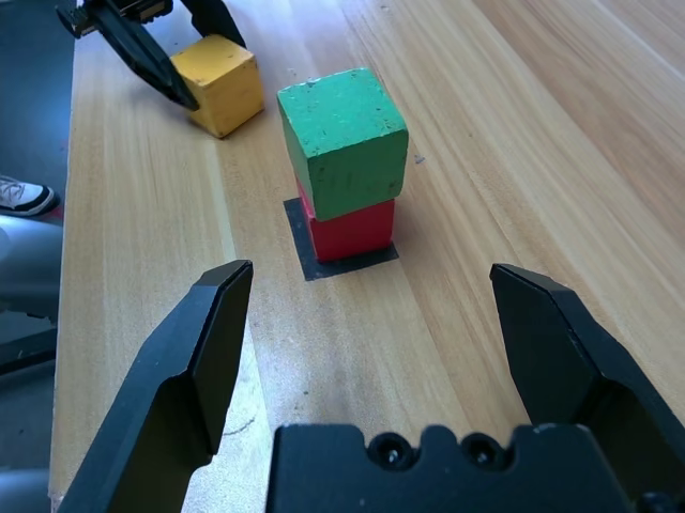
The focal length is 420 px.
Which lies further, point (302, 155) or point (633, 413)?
point (302, 155)

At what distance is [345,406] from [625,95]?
10.26 inches

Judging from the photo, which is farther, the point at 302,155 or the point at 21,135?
the point at 21,135

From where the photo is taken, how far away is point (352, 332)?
0.641 ft

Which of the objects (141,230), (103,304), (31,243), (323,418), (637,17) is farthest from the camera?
(31,243)

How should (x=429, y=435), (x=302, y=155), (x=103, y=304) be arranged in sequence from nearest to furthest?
(x=429, y=435), (x=302, y=155), (x=103, y=304)

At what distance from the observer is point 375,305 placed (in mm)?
202

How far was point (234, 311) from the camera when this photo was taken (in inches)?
4.25

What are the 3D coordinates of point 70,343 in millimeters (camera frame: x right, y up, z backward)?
(-126, -42, -199)

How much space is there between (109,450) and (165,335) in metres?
0.026

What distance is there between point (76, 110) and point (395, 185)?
0.241m

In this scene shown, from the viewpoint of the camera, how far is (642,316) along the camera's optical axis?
0.627 feet

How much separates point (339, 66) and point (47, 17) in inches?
85.54

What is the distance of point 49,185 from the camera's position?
130.3 centimetres

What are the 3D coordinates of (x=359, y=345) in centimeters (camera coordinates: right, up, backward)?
(1.0, -4.1, -19.2)

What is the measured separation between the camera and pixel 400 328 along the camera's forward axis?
7.68 inches

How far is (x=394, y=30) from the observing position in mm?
315

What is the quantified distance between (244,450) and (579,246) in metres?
0.186

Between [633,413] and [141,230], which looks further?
[141,230]

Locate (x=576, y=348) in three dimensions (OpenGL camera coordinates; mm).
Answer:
(49, -19, -85)

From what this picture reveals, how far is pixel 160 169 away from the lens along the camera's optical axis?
254 mm

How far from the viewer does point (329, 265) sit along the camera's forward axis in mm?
214
